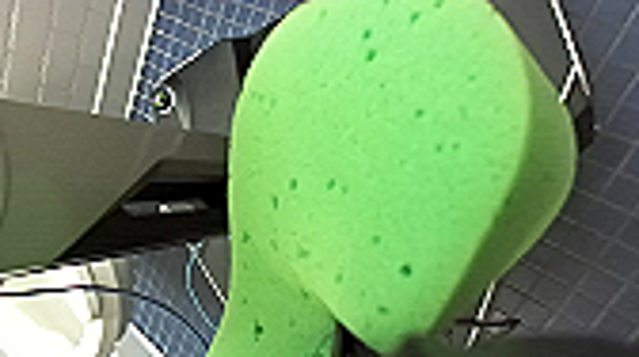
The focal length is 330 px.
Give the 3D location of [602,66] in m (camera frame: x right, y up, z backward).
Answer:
(0.481, 0.189, -0.541)

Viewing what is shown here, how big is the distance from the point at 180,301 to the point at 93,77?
78.7 cm

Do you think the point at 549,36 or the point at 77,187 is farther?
the point at 549,36

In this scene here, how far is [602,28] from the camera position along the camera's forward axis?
537 mm

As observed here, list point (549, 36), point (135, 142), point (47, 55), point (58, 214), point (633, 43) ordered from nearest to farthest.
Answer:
point (58, 214)
point (135, 142)
point (549, 36)
point (633, 43)
point (47, 55)

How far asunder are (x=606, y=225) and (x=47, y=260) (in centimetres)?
74.9

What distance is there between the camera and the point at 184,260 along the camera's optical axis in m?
1.022

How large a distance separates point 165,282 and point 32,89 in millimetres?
698

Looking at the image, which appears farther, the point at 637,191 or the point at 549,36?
the point at 637,191

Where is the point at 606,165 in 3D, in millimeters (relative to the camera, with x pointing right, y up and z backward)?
(496, 27, -552)

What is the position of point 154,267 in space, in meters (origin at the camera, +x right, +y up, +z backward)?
(-0.518, -0.286, -1.097)

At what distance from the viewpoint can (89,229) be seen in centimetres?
17.4

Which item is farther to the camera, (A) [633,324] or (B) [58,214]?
(A) [633,324]

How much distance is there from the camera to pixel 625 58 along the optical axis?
0.528 metres

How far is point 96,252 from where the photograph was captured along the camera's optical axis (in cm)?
17.5

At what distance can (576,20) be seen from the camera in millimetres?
552

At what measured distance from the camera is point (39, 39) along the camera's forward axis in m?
0.923

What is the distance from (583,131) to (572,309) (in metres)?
0.397

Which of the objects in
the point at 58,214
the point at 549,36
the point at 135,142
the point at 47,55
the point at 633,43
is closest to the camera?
the point at 58,214

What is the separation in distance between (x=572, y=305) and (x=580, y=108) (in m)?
0.434

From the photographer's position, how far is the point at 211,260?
56.2 centimetres

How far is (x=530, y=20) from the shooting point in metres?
0.353

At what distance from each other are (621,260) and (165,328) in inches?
46.36
